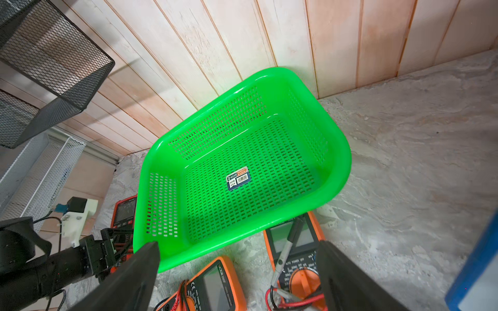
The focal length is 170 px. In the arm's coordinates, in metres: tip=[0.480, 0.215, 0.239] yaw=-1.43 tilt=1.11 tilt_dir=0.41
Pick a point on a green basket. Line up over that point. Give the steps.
Green basket: pixel (345, 161)
Where the gripper would land: (304, 266)
Gap right in the image ≈ 0.078 m
Gap up in the image ≈ 0.098 m
Image right, in the arm's axes = (cos(yaw), sin(yaw)) = (cos(-1.43), sin(-1.43)) = (0.140, -0.990)
Image up, in the arm's axes = (-sin(yaw), cos(yaw)) = (0.990, 0.140)
Move = gap right · image right + gap up · image up = 0.078 · (0.140, -0.990) + 0.098 · (0.990, 0.140) = (0.108, -0.064) m
Target = tip + move = (0.480, 0.215) + (0.108, -0.064) = (0.588, 0.151) m
Length of the move = √(0.108² + (-0.064)²) = 0.126 m
Lined up before the move (within 0.02 m)? 0.126 ≥ 0.02, so no
